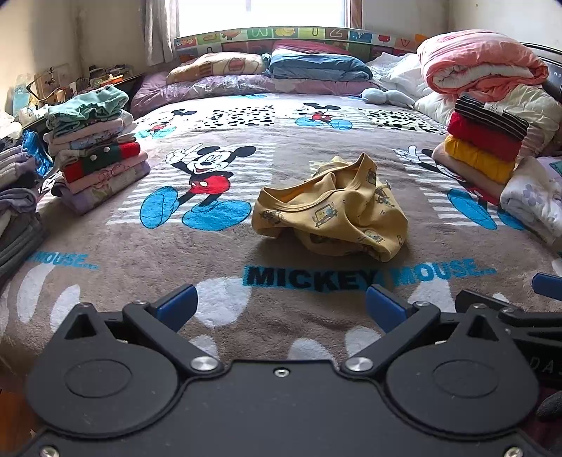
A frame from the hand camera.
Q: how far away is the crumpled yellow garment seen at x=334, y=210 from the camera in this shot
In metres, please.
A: ~0.317 metres
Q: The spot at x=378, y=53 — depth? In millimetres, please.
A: ~1501 millimetres
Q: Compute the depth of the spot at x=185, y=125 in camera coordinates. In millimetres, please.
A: ~862 millimetres
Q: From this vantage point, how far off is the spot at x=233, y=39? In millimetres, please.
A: ~1457 millimetres
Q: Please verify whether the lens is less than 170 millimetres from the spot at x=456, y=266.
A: no
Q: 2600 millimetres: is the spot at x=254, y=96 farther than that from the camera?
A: no
